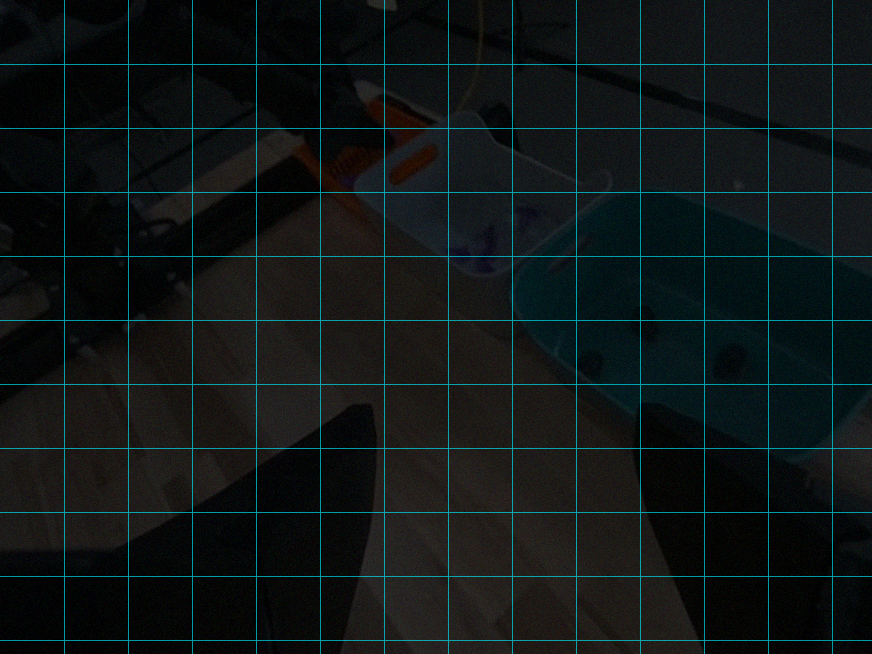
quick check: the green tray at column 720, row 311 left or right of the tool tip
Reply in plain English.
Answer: Right.
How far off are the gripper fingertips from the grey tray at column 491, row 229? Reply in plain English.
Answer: Distance is 45.0 cm.
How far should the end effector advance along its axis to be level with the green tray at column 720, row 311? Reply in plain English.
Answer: That'd be 30.6 cm.
